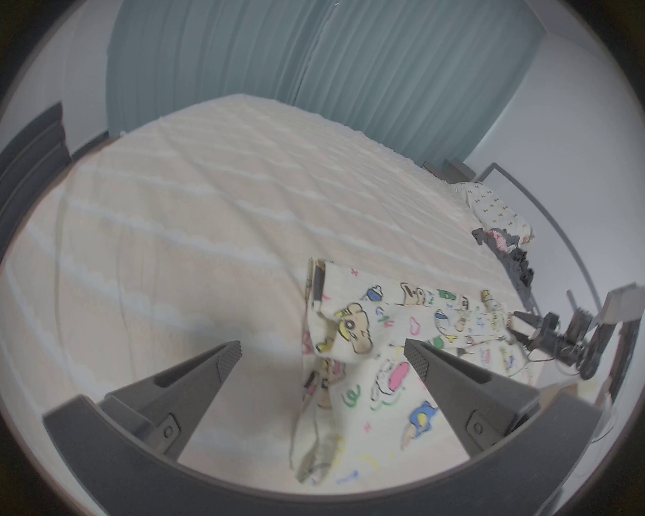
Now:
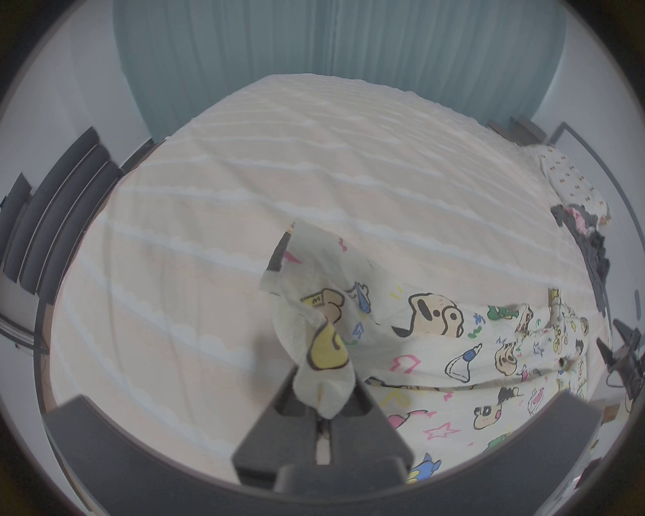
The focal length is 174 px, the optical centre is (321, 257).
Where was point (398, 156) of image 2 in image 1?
[340, 180]
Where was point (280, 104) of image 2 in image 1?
[245, 123]
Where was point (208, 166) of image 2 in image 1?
[175, 162]
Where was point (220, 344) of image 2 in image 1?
[175, 312]
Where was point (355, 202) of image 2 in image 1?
[302, 208]
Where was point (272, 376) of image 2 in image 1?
[227, 341]
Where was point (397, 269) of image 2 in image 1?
[335, 259]
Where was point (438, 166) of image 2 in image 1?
[372, 192]
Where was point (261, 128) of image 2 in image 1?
[227, 140]
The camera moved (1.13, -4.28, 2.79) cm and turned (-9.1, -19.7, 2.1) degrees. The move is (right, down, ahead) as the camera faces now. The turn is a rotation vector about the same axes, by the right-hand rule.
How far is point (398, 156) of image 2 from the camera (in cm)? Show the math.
Same point in image 1: (340, 180)
Lens distortion: too large to triangulate
Depth by eye ≈ 25.5 cm
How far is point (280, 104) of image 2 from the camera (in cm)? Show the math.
Same point in image 1: (245, 123)
Lens distortion: too large to triangulate
Depth by eye ≈ 35.1 cm
